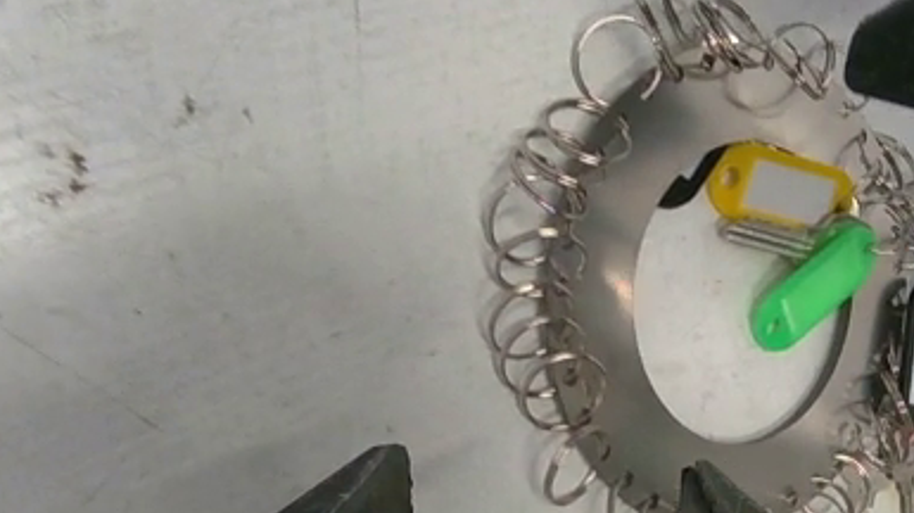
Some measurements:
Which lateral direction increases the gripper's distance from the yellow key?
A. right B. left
B. left
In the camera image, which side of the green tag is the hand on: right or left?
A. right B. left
B. left
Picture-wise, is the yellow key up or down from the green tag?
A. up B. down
A. up
